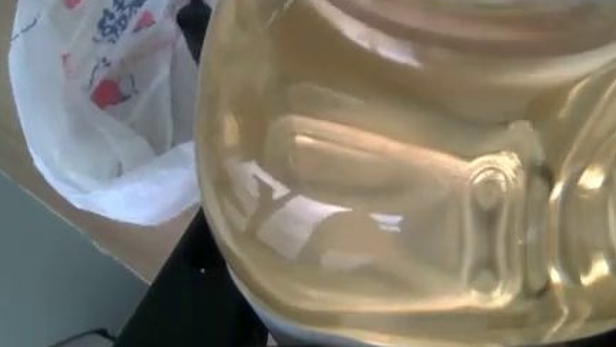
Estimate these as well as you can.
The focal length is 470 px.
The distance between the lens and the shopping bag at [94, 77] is 52 cm.
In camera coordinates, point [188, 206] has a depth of 46 cm.
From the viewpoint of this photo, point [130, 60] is 54 cm away.
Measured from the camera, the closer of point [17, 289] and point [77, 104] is point [77, 104].
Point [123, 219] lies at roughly 43 cm from the camera.
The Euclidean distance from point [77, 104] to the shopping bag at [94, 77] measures 7 cm.
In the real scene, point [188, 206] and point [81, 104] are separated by 14 cm, point to point.
